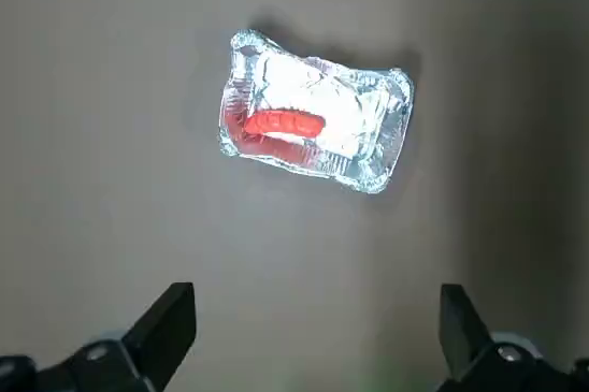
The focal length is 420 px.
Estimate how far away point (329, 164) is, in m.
0.534
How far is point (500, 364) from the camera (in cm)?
9.2
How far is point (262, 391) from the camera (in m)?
0.658
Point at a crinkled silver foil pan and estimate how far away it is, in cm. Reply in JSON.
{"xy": [362, 112], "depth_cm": 52.3}
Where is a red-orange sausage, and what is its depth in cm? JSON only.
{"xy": [274, 124], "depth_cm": 53.5}
